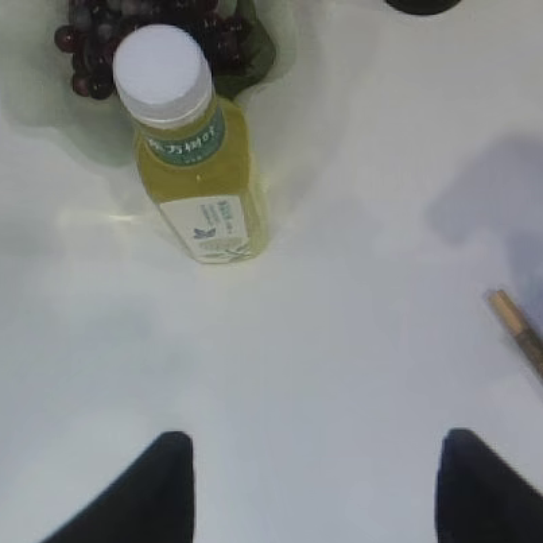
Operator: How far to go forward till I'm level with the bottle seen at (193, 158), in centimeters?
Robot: ~22.7 cm.
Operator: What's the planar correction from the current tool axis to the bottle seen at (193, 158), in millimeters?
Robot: 58 mm to the left, 22 mm up.
